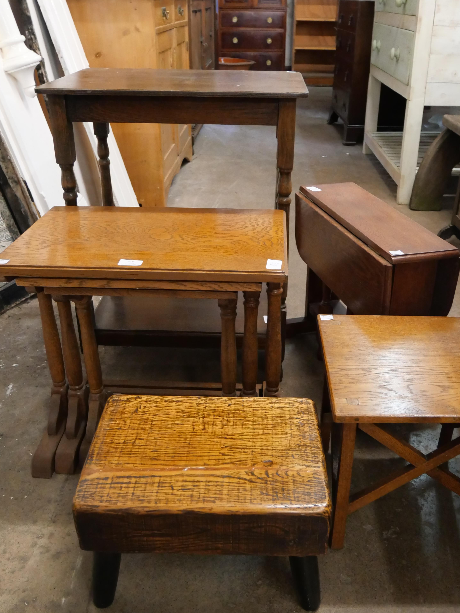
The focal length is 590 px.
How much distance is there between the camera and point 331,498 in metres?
1.46

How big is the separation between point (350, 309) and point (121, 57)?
196cm

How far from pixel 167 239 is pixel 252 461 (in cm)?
62

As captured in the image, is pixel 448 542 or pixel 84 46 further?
pixel 84 46

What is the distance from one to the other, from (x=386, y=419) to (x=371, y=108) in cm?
382

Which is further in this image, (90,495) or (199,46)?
(199,46)

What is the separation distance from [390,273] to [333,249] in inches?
11.7

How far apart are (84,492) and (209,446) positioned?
0.77 feet

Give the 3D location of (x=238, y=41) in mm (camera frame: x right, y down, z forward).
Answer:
(114, -3288, 7371)

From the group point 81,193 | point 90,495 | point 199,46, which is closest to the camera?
point 90,495

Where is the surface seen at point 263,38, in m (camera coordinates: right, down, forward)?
(0.42, -3.31, 7.33)

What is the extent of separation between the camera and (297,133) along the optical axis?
5.22 metres

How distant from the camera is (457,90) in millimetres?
3131

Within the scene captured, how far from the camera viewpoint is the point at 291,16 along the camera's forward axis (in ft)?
25.3

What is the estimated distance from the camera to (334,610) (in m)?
1.20

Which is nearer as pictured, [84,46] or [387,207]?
[387,207]

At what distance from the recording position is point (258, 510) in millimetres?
984

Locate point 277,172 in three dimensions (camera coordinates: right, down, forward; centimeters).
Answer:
(15, -43, 190)

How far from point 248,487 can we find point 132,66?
8.20ft

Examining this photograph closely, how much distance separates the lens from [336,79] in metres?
5.18

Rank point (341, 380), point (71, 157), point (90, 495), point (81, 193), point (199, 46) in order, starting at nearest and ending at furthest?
1. point (90, 495)
2. point (341, 380)
3. point (71, 157)
4. point (81, 193)
5. point (199, 46)

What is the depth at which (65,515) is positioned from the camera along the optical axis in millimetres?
1442

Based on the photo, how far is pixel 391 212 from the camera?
1.74 meters
